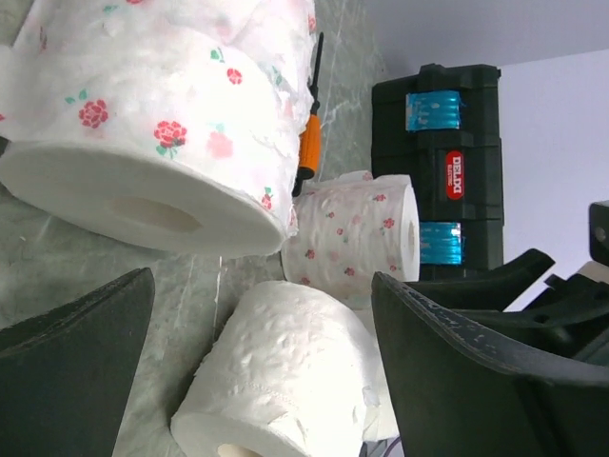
Tell me the sideways distance I'd have to cover to line up with the plain roll seen at (280, 394). I need it in centimetres. Reply in plain English.
0.8 cm to the right, roughly.
what's the side-to-side gap from the fingers to the rose-dotted paper towel roll seen at (355, 240)
I need it in centimetres. Reply in plain English.
Close to 7.3 cm to the right.
Forward gap along the gripper's pointing direction between gripper tips and the rose-dotted paper towel roll seen at (355, 240) in centimetres? Reply in plain English.
Estimated 14.2 cm.
